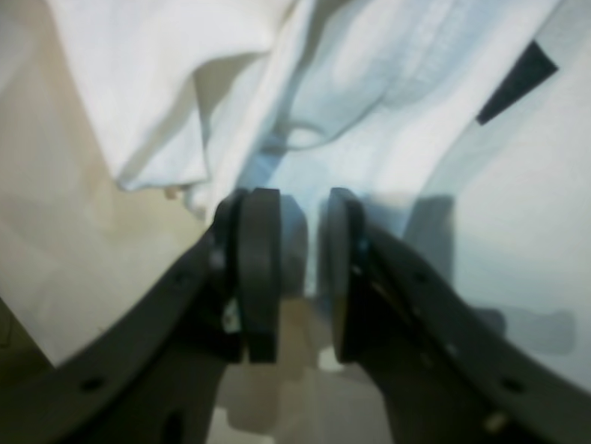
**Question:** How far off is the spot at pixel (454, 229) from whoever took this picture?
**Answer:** around 11.4 cm

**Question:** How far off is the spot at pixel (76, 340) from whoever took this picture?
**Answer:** around 18.9 cm

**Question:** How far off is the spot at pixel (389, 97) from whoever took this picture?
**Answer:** around 10.7 cm

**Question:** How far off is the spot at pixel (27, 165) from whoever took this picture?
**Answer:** around 18.6 cm

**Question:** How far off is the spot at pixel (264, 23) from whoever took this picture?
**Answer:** around 10.4 cm

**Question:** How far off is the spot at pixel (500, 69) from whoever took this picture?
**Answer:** around 9.7 cm

